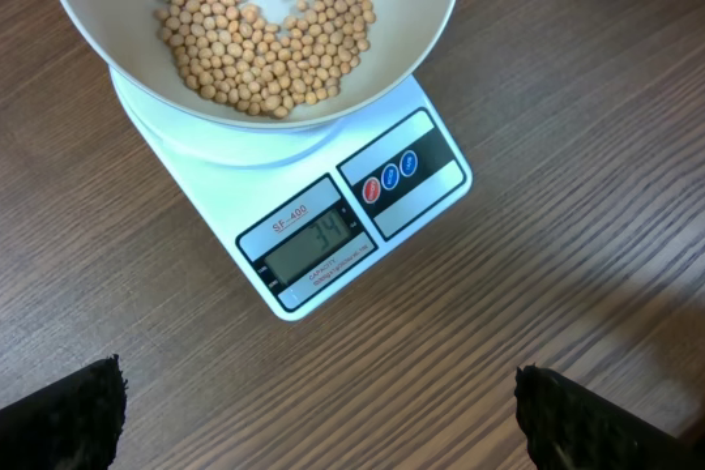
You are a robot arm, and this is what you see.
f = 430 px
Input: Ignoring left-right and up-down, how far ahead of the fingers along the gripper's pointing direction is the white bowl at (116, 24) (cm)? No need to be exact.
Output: 14 cm
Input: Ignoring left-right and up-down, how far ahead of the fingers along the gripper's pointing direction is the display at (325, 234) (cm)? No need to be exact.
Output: 16 cm
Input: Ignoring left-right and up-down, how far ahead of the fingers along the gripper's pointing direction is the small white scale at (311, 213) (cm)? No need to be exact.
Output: 16 cm
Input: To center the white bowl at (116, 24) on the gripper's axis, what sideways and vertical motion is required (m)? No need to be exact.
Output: 0.10 m to the left, 0.07 m up
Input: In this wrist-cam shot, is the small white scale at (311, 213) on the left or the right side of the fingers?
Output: left
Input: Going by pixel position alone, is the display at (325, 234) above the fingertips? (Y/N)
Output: Y
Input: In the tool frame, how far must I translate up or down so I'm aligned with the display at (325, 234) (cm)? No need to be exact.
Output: 4 cm down
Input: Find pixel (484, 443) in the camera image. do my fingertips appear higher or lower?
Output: higher
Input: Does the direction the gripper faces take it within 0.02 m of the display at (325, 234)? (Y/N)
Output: N
